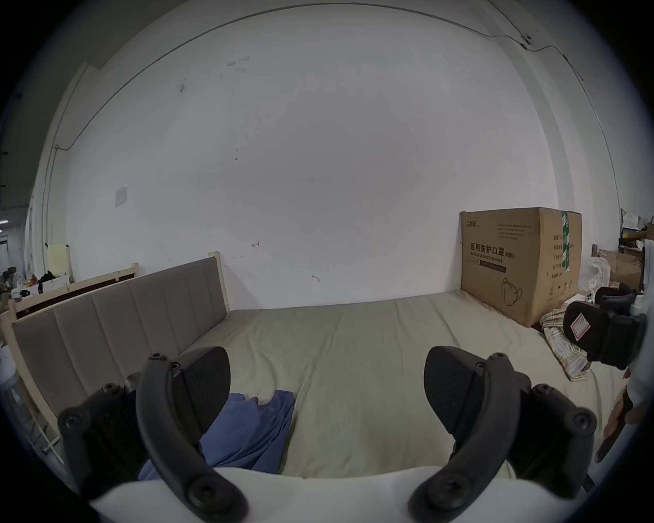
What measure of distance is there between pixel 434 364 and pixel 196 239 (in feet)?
4.482

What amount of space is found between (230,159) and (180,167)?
0.418 meters

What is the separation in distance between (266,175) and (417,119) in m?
0.993

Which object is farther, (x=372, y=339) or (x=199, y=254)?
(x=199, y=254)

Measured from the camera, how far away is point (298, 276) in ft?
3.687

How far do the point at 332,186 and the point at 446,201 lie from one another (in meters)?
0.694

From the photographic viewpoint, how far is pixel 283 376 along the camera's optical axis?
53.8 cm

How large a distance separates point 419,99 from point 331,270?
1259 millimetres

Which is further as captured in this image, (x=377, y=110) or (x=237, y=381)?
(x=377, y=110)

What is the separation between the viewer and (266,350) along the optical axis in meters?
0.687

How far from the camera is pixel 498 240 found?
2.390 ft

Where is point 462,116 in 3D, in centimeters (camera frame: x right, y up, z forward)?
(92.9, 99.3, 90.3)

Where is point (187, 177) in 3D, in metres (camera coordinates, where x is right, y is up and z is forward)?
(-0.927, 0.559, 1.030)

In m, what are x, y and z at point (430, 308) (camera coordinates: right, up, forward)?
(0.528, -0.241, 0.904)

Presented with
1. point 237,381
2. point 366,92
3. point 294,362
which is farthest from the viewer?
point 366,92

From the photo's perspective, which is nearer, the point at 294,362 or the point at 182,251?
the point at 294,362

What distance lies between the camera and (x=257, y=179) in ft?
3.405

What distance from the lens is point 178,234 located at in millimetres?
1091

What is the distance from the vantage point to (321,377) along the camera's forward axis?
0.530 meters

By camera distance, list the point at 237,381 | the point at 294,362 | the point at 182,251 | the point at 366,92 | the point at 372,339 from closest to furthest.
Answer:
the point at 237,381 → the point at 294,362 → the point at 372,339 → the point at 366,92 → the point at 182,251

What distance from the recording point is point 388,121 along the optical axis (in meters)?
0.952

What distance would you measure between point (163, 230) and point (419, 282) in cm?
175.4

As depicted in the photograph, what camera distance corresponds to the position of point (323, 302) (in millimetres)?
1144
